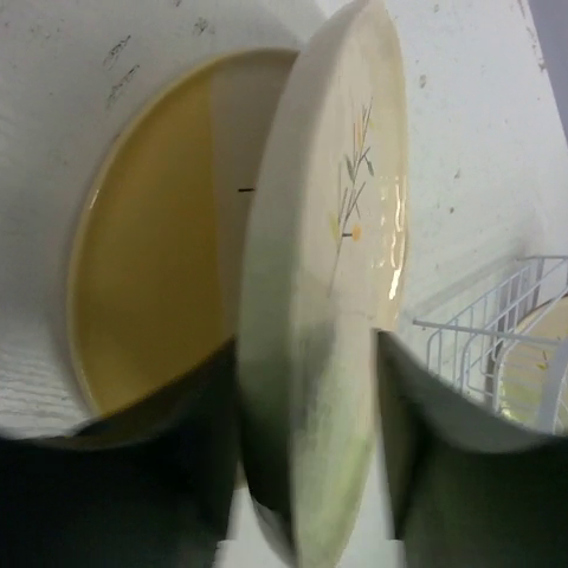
viewer distance to the yellow plate located at (152,284) (millimetres): 173
side offset the yellow plate located at (152,284) (millimetres; count right as positive): -61
